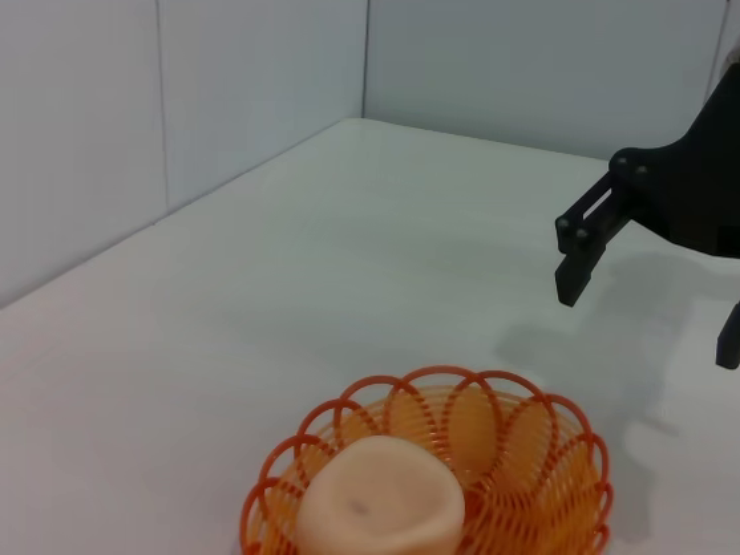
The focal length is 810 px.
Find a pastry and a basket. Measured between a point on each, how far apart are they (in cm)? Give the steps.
Pastry: pixel (380, 503), depth ≈ 30.1 cm
Basket: pixel (558, 475), depth ≈ 37.1 cm
Offset in the image plane ≈ 7.9 cm
Depth offset = 37.1 - 30.1 = 7.0 cm
Distance = sqrt(offset in the image plane^2 + depth offset^2) = sqrt(7.9^2 + 7.0^2) = 10.6 cm
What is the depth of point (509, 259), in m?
0.643
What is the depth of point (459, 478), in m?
0.380
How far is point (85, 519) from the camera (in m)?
0.361
